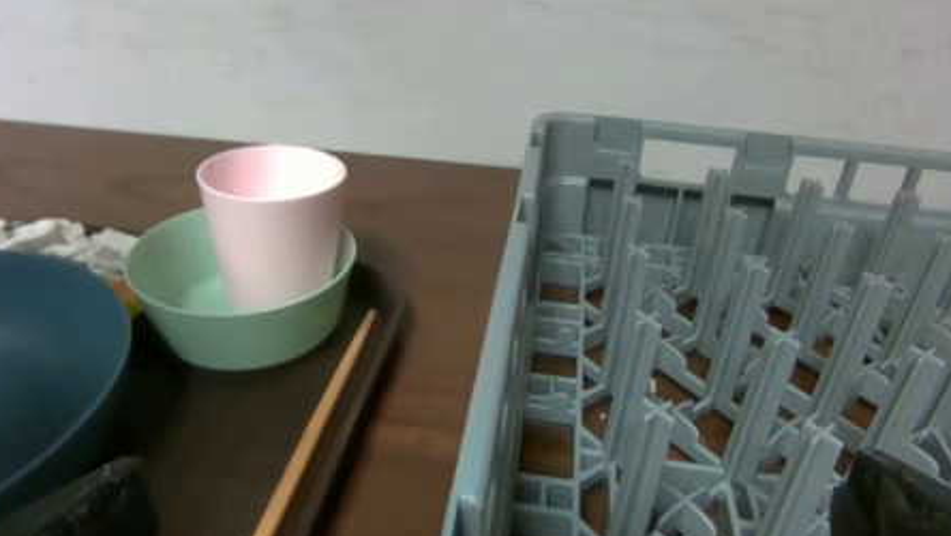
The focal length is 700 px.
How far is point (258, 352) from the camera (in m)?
0.347
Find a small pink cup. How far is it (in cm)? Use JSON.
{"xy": [273, 271], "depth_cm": 35.4}
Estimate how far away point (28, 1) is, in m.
0.585
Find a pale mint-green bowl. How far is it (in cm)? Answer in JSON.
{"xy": [225, 339], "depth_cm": 33.6}
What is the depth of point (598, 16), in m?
0.540
